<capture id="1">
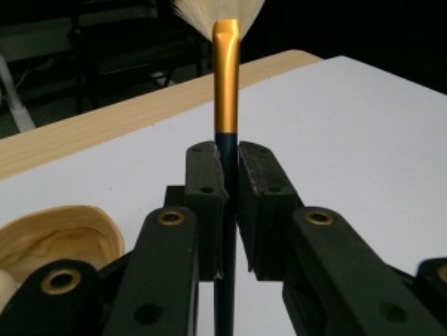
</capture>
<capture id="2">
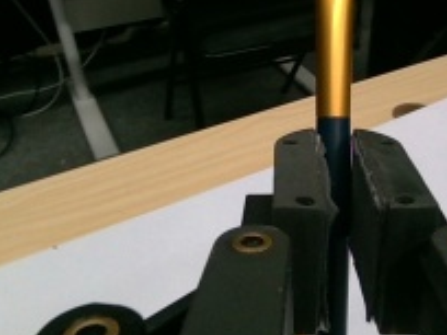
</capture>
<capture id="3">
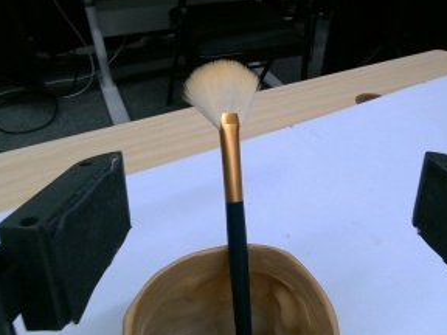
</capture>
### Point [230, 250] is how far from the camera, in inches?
4.9 inches

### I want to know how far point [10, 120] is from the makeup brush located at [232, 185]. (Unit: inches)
60.0 inches

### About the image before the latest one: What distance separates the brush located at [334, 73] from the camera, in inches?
3.7 inches

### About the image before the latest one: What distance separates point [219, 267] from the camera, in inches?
2.6 inches

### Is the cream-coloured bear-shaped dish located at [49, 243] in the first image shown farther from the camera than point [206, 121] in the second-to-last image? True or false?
false

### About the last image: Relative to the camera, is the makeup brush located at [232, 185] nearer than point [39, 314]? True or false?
false

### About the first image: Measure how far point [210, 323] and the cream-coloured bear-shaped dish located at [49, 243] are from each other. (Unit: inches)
4.5 inches

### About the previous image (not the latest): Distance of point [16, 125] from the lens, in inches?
62.1 inches

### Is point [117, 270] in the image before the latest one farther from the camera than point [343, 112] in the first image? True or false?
false

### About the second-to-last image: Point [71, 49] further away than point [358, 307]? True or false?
true

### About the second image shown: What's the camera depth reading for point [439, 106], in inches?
16.8 inches

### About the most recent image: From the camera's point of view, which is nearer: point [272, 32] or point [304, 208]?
point [304, 208]

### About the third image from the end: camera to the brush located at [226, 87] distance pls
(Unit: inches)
3.7 inches

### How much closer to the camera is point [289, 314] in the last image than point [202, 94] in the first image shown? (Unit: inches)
13.3 inches

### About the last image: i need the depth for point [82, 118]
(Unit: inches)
55.0 inches

